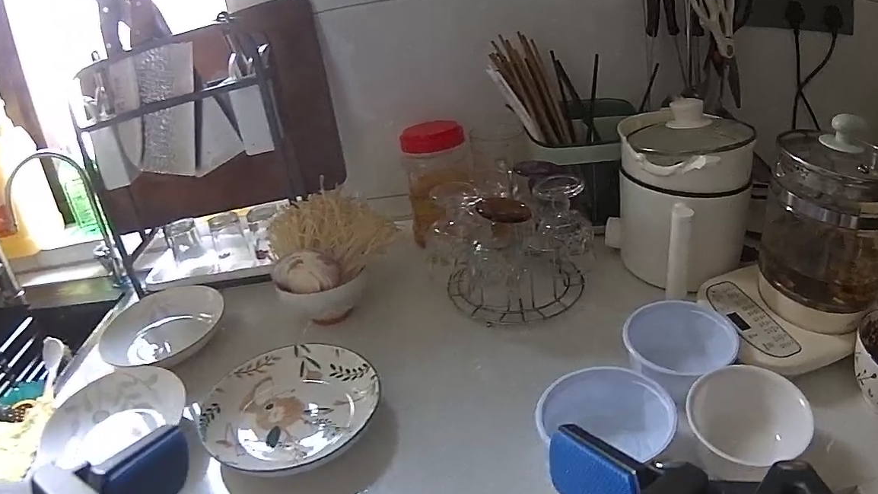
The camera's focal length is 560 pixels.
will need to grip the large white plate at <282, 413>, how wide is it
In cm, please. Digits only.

18.2

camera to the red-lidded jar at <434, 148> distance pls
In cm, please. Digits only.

74.3

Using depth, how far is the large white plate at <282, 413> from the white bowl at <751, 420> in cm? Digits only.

45.2

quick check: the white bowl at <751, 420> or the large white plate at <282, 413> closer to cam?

white bowl

